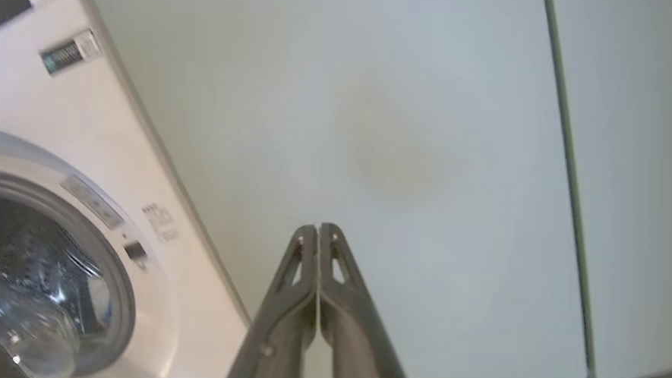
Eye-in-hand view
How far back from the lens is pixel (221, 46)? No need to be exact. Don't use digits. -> thirty-five centimetres
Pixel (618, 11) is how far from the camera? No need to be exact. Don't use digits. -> thirty-four centimetres
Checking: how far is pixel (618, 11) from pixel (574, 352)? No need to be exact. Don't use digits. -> forty-one centimetres
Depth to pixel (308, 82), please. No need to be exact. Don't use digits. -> thirty-six centimetres
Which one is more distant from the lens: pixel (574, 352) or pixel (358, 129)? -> pixel (574, 352)
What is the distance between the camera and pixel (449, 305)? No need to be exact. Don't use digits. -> forty-six centimetres
